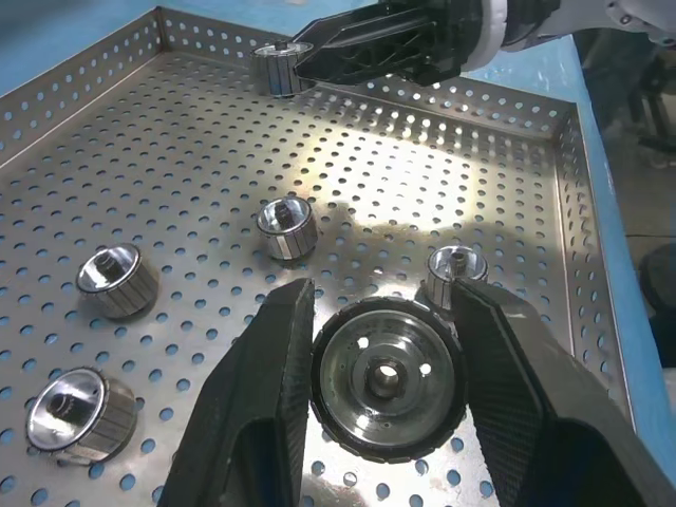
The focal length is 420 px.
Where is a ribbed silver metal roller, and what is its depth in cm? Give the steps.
Pixel: (118, 280)
Edges: (96, 254), (139, 308)
Span in the image = sqrt((139 - 96)**2 + (308 - 254)**2) = 69 px
Actual span ~ 3.6 cm
Distance from the camera = focal length * actual span / span in the image = 420 * 3.6 / 69 = 21.9 cm
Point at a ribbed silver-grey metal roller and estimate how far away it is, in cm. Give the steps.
Pixel: (449, 263)
Edges: (426, 294), (474, 251)
Span in the image = sqrt((474 - 426)**2 + (294 - 251)**2) = 64 px
Actual span ~ 3.6 cm
Distance from the camera = focal length * actual span / span in the image = 420 * 3.6 / 64 = 23.6 cm
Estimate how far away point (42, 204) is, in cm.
26.8
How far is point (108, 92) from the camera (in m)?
0.351
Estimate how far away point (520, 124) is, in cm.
35.7
